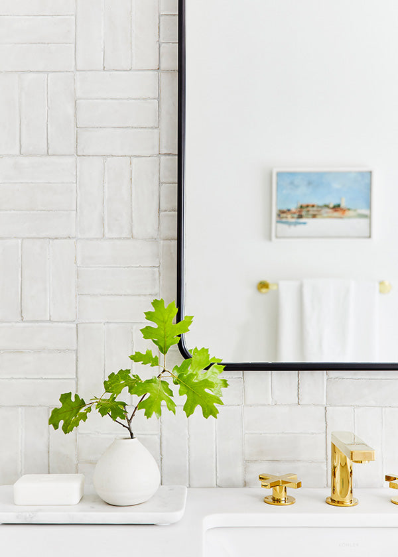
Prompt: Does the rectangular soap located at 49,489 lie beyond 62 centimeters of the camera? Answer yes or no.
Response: yes

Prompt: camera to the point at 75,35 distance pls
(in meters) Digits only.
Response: 1.504

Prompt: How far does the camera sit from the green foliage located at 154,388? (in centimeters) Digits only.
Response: 130.8

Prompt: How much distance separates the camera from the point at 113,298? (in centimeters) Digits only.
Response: 150.2

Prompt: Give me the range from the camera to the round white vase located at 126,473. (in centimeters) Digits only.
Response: 134.8

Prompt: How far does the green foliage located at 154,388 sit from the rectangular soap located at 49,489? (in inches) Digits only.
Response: 9.8

